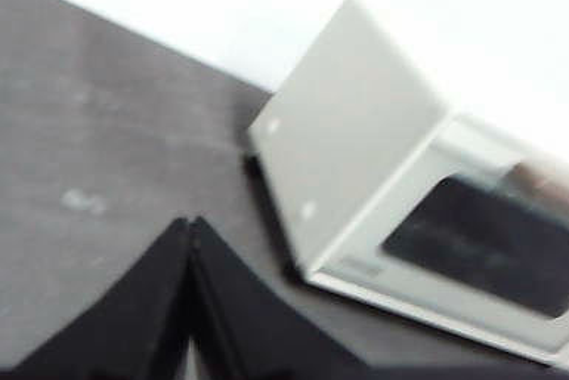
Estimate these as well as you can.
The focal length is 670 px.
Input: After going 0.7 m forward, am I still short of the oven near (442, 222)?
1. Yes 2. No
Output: 2.
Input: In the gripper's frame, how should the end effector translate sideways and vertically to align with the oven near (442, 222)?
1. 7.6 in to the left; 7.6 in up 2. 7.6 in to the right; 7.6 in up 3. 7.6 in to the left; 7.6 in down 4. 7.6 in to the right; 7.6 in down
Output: 4.
